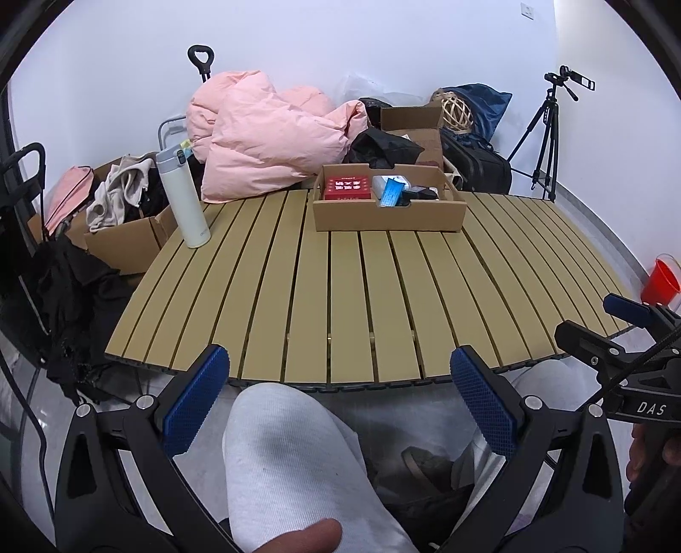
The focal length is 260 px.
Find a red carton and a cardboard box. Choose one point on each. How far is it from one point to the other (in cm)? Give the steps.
Red carton: at (339, 187), depth ≈ 58.6 cm
Cardboard box: at (443, 214), depth ≈ 47.2 cm
Gap in the image plane ≈ 21.7 cm
Depth gap = 58.6 - 47.2 = 11.4 cm
Total distance = sqrt(gap in the image plane^2 + depth gap^2) = sqrt(21.7^2 + 11.4^2) = 24.5 cm
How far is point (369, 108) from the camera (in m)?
0.772
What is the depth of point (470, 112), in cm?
80.9
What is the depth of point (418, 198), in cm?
53.8
